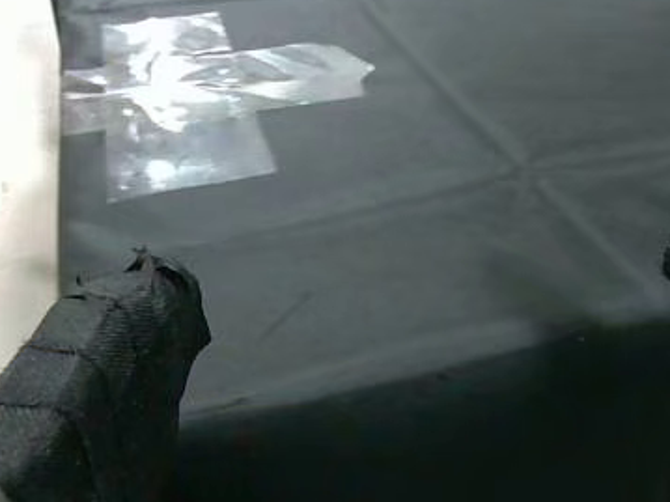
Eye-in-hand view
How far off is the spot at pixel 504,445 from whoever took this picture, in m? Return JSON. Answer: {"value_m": 0.193}
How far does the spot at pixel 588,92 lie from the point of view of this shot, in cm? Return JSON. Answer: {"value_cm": 30.7}
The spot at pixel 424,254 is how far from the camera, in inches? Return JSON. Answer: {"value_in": 8.9}
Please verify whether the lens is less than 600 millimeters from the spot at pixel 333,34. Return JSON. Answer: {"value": true}
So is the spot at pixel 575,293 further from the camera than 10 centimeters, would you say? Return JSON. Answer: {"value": true}
